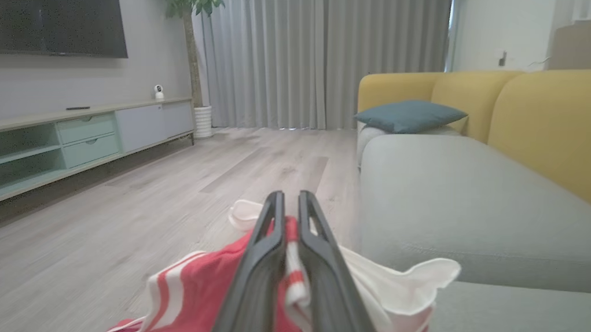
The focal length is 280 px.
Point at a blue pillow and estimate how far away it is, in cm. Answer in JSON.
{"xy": [406, 117], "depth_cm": 159.6}
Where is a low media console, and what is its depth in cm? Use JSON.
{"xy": [41, 147], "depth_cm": 159.2}
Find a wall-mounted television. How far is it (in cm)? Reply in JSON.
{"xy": [30, 4], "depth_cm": 166.4}
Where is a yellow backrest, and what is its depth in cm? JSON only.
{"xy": [576, 117], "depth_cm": 83.1}
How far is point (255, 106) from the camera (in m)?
3.939
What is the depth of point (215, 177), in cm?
203.0
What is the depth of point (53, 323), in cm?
82.1
